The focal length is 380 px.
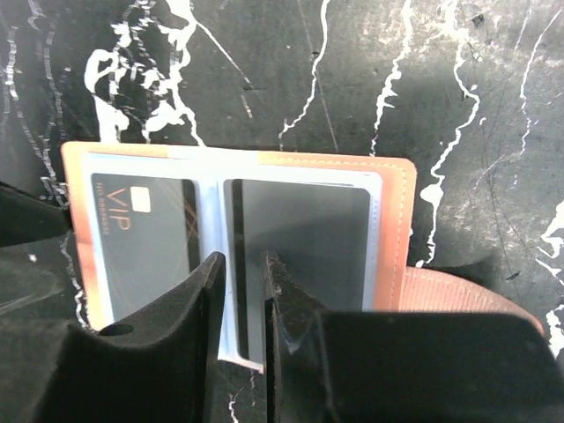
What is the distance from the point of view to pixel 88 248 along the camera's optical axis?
18.7 cm

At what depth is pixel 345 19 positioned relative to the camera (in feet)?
0.427

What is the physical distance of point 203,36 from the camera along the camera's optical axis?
0.147 metres

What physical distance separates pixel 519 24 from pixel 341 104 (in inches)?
2.21

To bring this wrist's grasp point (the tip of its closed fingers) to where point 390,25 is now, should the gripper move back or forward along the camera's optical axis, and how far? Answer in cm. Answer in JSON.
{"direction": "back", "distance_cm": 2.2}

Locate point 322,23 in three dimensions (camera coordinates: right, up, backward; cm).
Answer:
(1.4, 6.5, -13.3)

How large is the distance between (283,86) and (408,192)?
60 mm

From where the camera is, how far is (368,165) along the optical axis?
0.138 metres

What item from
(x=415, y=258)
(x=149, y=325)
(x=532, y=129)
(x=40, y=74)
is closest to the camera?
(x=149, y=325)

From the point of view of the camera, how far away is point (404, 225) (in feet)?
0.463

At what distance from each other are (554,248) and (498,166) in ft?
0.108

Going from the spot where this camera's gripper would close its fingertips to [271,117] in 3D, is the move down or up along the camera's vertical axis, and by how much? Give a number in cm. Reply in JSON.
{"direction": "up", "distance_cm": 5.5}

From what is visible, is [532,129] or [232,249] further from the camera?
[232,249]

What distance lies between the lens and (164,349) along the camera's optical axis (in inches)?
2.34

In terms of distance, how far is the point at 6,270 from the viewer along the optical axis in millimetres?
142

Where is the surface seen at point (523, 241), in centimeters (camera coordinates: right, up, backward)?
(8.1, -1.0, -13.2)

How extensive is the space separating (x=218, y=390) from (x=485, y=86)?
18.1 centimetres

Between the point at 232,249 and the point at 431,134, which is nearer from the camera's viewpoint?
the point at 431,134

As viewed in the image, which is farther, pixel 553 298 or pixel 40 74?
pixel 40 74

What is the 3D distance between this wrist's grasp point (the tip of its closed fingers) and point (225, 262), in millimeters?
8

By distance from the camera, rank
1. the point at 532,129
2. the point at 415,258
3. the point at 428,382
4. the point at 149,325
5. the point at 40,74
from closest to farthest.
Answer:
the point at 428,382 < the point at 149,325 < the point at 532,129 < the point at 415,258 < the point at 40,74

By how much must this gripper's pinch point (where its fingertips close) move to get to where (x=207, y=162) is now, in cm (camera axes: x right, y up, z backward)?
(-1.5, 3.9, -0.8)

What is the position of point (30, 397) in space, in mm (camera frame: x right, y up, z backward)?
(-21, -16, -31)

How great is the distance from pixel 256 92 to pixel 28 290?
12.3cm

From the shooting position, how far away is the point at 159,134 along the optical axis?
0.544 feet

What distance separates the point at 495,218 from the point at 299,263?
0.236 ft

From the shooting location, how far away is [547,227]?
128mm
